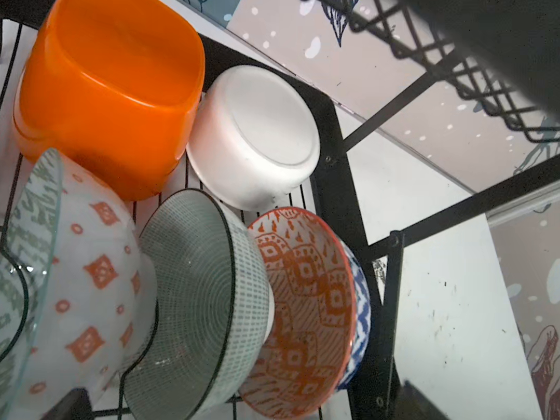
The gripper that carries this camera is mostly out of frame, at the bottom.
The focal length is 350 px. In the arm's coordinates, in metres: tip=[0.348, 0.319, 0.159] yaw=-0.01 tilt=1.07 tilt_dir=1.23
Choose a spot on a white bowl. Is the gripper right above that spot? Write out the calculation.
White bowl: at (254, 134)
Spot straight below the gripper: (126, 410)
Gap right in the image ~ 0.055 m
Gap up in the image ~ 0.163 m
Image right, in the arm's axes = (cos(yaw), sin(yaw)) = (cos(-0.01), sin(-0.01)) = (1.000, -0.010)
Image up, in the arm's axes = (-sin(yaw), cos(yaw)) = (0.010, 1.000)
Move = gap right * image right + gap up * image up = 0.055 * (1.000, -0.010) + 0.163 * (0.010, 1.000) = (0.057, 0.162) m
Target = tip + move = (0.348, 0.319) + (0.057, 0.162) = (0.405, 0.481) m
Distance to move = sqrt(0.057**2 + 0.162**2) = 0.172 m
Lined up (within 0.02 m)? 0.172 >= 0.02, so no
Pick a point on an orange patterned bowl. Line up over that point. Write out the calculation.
Orange patterned bowl: at (299, 369)
Spot straight below the gripper: (126, 410)
Gap right in the image ~ 0.104 m
Gap up in the image ~ 0.021 m
Image right, in the arm's axes = (cos(yaw), sin(yaw)) = (cos(-0.01), sin(-0.01)) = (1.000, -0.010)
Image up, in the arm's axes = (-sin(yaw), cos(yaw)) = (0.010, 1.000)
Move = gap right * image right + gap up * image up = 0.104 * (1.000, -0.010) + 0.021 * (0.010, 1.000) = (0.104, 0.020) m
Target = tip + move = (0.348, 0.319) + (0.104, 0.020) = (0.452, 0.339) m
Distance to move = sqrt(0.104**2 + 0.020**2) = 0.106 m
Lined up before moving (within 0.02 m)? 0.106 >= 0.02, so no
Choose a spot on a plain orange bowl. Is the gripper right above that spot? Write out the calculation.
Plain orange bowl: at (109, 90)
Spot straight below the gripper: (126, 410)
Gap right in the image ~ -0.045 m
Gap up in the image ~ 0.130 m
Image right, in the arm's axes = (cos(yaw), sin(yaw)) = (cos(-0.01), sin(-0.01)) = (1.000, -0.010)
Image up, in the arm's axes = (-sin(yaw), cos(yaw)) = (0.010, 1.000)
Move = gap right * image right + gap up * image up = -0.045 * (1.000, -0.010) + 0.130 * (0.010, 1.000) = (-0.044, 0.130) m
Target = tip + move = (0.348, 0.319) + (-0.044, 0.130) = (0.304, 0.449) m
Distance to move = sqrt((-0.044)**2 + 0.130**2) = 0.137 m
Lined up (within 0.02 m)? 0.137 >= 0.02, so no
